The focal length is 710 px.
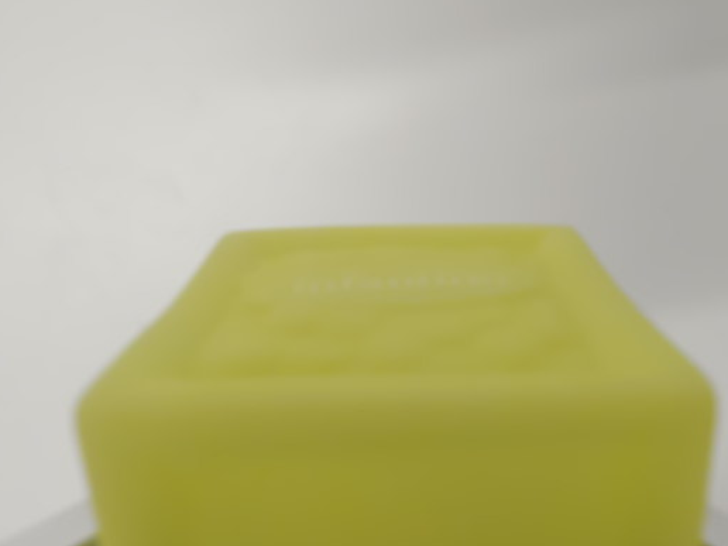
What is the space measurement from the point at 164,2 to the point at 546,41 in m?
0.179

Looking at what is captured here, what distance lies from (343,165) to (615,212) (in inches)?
5.50

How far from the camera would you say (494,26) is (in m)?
0.330

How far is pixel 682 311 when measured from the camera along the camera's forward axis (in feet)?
1.214

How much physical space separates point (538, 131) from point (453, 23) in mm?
66

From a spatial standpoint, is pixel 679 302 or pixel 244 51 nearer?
pixel 244 51

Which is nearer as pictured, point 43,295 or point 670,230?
point 670,230

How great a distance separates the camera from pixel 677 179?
34.7 cm

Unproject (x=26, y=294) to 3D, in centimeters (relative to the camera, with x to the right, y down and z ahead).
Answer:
(-17.7, 1.1, 39.1)

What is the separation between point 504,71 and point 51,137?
0.223 metres

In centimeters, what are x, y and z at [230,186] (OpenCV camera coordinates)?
(-6.7, -4.3, 36.4)

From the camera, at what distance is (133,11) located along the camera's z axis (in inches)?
13.34

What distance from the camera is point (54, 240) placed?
1.246 feet

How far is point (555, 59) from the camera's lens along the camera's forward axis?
0.333m

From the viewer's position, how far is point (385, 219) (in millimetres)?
363

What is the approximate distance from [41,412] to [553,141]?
1.033 feet

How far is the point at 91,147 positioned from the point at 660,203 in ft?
0.935

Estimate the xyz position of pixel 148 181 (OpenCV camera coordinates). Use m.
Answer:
(-0.107, -0.046, 0.366)

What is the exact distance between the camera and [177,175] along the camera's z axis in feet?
1.193

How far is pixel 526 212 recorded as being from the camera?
0.358 metres

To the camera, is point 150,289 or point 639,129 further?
point 150,289
